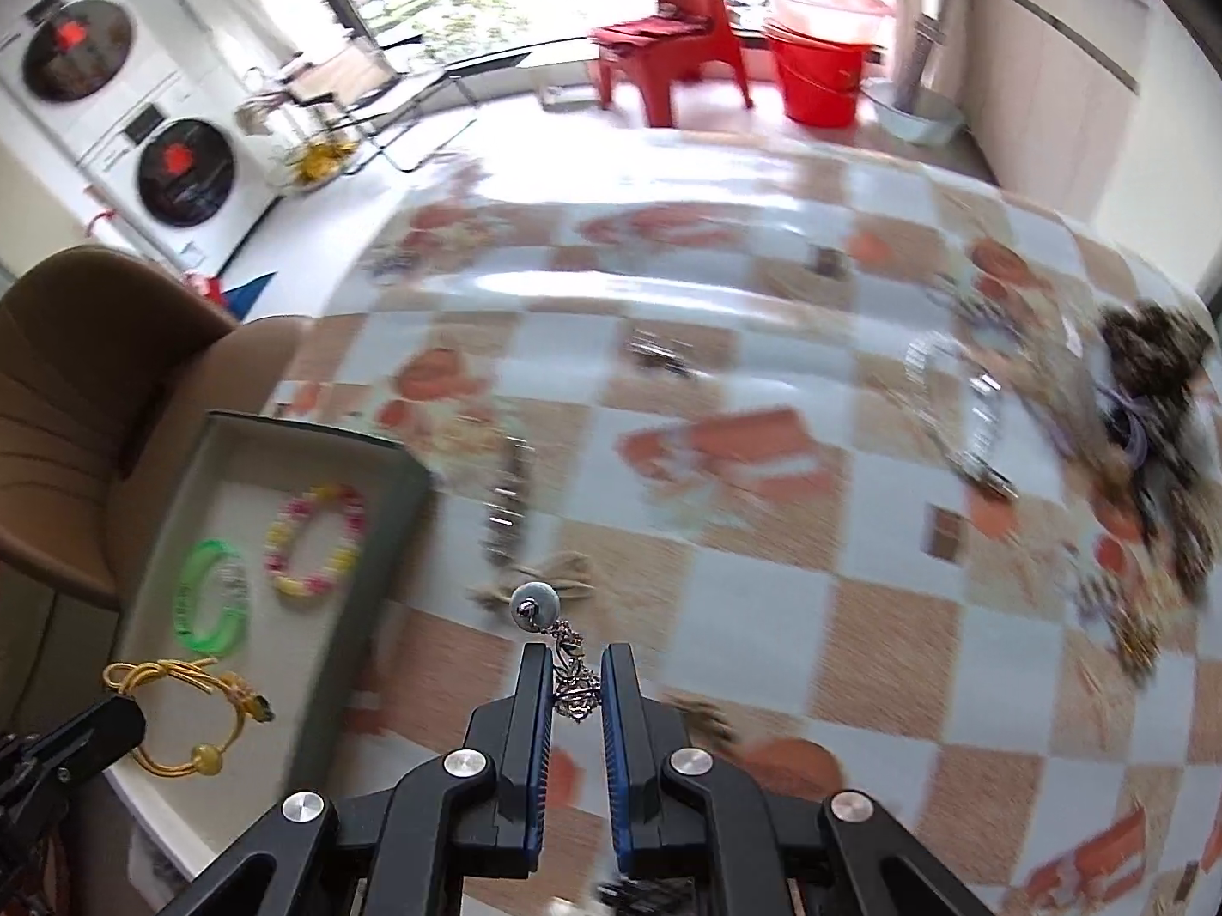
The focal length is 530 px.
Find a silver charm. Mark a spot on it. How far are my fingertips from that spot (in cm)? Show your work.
Where the fingertips would meet: at (577, 675), depth ≈ 12.9 cm
Silver charm: at (536, 603), depth ≈ 13.3 cm
Forward = object depth - fingertip depth = 13.3 - 12.9 = 0.4 cm
Right of the fingertips ≈ -1.0 cm
Down from the fingertips ≈ -1.8 cm
Total distance = √(forward² + right² + down²) = √(0.4² + (-1.0)² + (-1.8)²) = 2.1 cm
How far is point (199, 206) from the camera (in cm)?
142.6
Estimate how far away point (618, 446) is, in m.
0.263
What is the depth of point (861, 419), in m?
0.233
